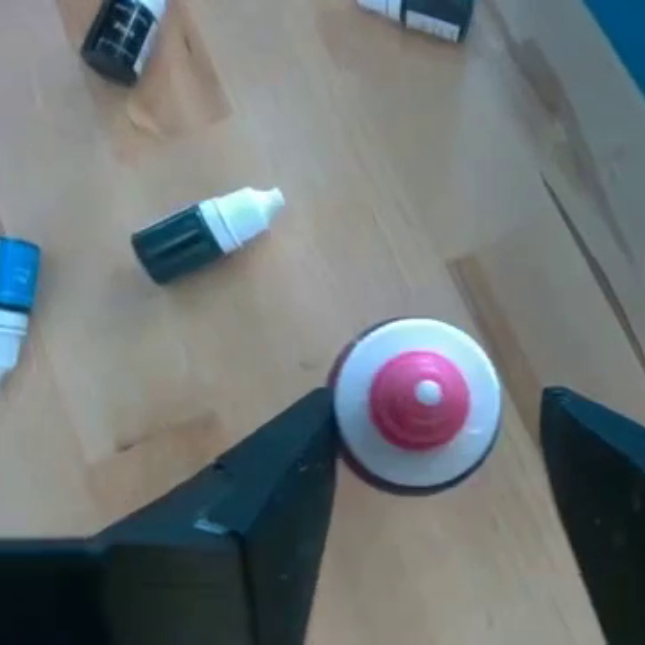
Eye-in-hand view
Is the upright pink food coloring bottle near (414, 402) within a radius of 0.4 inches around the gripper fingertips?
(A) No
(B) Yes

(A)

